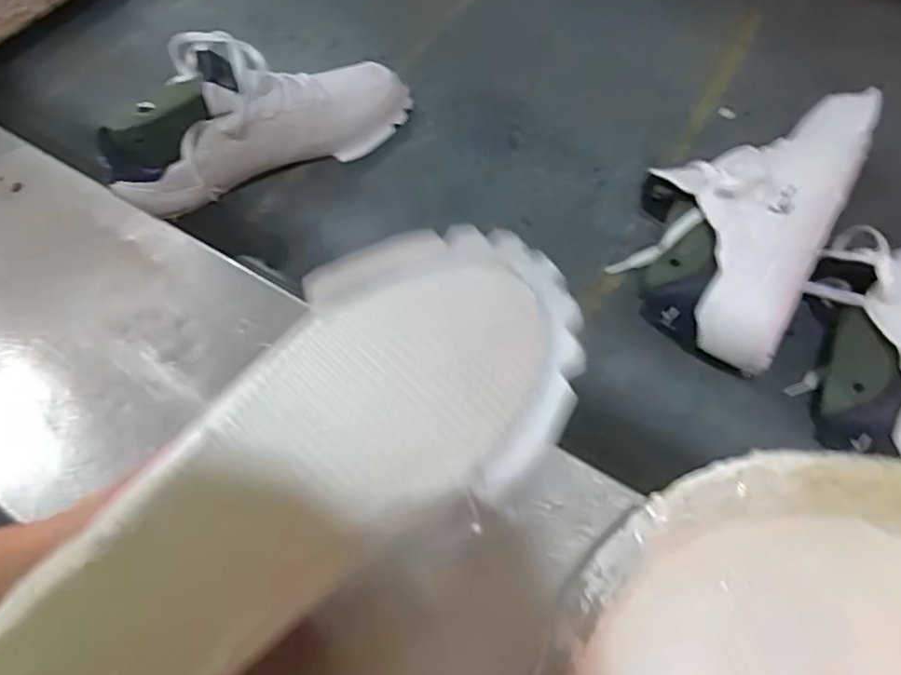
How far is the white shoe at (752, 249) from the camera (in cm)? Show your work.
Edge pixels: (874, 87), (743, 373)
True size parallel to the image plane ~ 27.1 cm
Apparent size = sqrt((874 - 743)**2 + (373 - 87)**2) = 315 px
Focal length ~ 680 px
Depth = focal length * true size / apparent size = 680 * 27.1 / 315 = 58.5 cm
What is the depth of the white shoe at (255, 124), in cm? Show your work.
Edge pixels: (109, 186), (409, 90)
True size parallel to the image plane ~ 31.0 cm
Apparent size = sqrt((409 - 109)**2 + (186 - 90)**2) = 315 px
Depth = focal length * true size / apparent size = 680 * 31.0 / 315 = 66.9 cm
